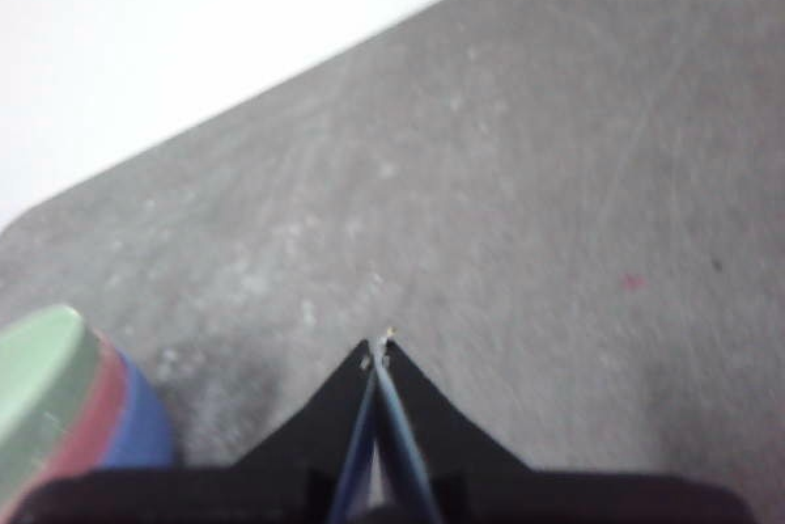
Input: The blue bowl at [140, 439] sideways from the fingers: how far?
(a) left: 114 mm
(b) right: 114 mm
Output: (a) left: 114 mm
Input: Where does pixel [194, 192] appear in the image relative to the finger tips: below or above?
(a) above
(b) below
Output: (a) above
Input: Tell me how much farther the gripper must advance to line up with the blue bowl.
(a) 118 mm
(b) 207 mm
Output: (a) 118 mm
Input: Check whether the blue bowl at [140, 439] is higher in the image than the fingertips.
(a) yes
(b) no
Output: (b) no
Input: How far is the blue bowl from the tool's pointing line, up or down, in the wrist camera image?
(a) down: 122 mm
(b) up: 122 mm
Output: (a) down: 122 mm
